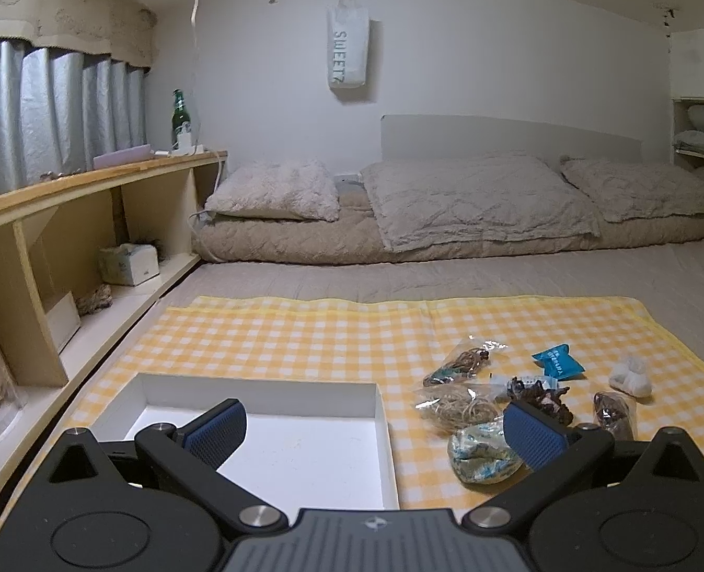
Operator: Compute the depth of pixel (67, 323) in camera coordinates. A rough figure will do. Tell me briefly.
Robot: The z-distance from the camera to pixel (67, 323) is 58 centimeters.
Operator: How far do you reckon pixel (95, 181) is from pixel (74, 163)? A rough figure will do. Tell me briefly.
Robot: The actual distance between pixel (95, 181) and pixel (74, 163) is close to 49 centimeters.
Operator: How far from the camera would you say pixel (95, 181) is? A rough figure will do. Tell me briefly.
Robot: Pixel (95, 181) lies at roughly 55 centimeters from the camera.
Operator: How far does pixel (622, 298) lie from the point of view of this shot? A rough figure will do. Tell me briefly.
Robot: The depth of pixel (622, 298) is 71 centimeters.
Operator: Give me the range from the camera to pixel (218, 9). A rough figure will do. Tell me briefly.
Robot: Along the camera's viewing axis, pixel (218, 9) is 112 centimeters out.
Operator: So how far away from us is pixel (246, 201) in this picture? A rough figure will do. Tell me briefly.
Robot: The distance between the lens and pixel (246, 201) is 104 centimeters.
Operator: Can you tell if pixel (671, 97) is more than 50 centimeters away from the camera?
Robot: yep
